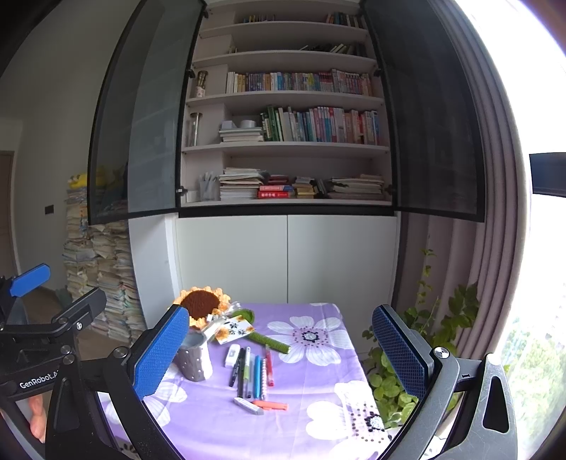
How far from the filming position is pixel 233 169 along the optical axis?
98.4 centimetres

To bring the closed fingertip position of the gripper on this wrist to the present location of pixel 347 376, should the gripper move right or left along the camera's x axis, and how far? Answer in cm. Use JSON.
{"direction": "right", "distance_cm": 14.4}

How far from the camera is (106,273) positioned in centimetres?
102.8

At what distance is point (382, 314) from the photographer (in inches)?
3.87

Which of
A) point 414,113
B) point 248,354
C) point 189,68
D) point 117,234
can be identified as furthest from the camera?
point 117,234

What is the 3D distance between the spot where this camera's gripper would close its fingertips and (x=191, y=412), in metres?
0.365

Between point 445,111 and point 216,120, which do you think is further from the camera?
point 216,120

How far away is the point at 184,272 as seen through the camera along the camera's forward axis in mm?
973

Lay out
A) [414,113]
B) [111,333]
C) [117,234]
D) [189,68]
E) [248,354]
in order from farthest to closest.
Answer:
[111,333], [117,234], [189,68], [414,113], [248,354]

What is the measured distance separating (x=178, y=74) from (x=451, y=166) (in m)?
1.241

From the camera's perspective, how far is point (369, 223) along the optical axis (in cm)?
92.2

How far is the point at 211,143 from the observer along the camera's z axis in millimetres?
939

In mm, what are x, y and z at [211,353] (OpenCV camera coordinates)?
(-177, 281, 482)

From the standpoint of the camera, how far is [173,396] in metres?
0.319

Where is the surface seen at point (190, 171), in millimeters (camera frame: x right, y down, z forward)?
(-445, -346, 964)

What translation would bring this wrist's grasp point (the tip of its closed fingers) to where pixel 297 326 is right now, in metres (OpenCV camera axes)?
(0.048, 0.218, 0.491)

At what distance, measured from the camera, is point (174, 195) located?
2.943ft

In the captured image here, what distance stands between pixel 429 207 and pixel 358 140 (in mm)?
530

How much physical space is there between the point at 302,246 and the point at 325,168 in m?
0.523

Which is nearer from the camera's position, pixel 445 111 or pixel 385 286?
pixel 445 111

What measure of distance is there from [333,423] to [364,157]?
1.233 metres

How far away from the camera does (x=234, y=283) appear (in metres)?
0.979

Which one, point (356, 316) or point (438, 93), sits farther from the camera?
point (356, 316)

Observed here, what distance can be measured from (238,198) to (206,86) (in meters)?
0.649

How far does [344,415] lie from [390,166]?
990 mm

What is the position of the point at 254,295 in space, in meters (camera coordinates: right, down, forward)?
(-0.123, 0.247, 0.988)

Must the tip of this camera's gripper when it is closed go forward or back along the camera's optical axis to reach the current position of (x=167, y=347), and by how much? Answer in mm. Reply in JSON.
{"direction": "back", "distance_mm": 46}
